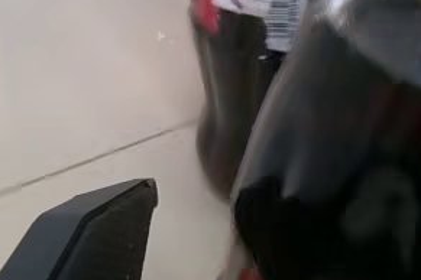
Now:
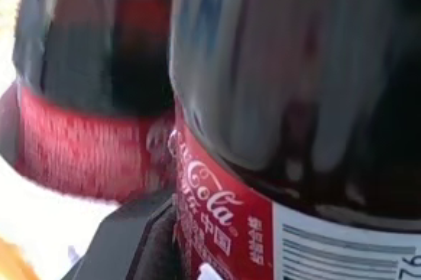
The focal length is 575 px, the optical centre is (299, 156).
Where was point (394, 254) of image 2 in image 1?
out of view
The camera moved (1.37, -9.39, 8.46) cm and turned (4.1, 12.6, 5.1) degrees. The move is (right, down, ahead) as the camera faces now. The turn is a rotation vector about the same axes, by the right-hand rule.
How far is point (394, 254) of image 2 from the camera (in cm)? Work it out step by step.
Same point in image 1: out of view, so can't triangulate
Estimated depth ≈ 5.7 cm
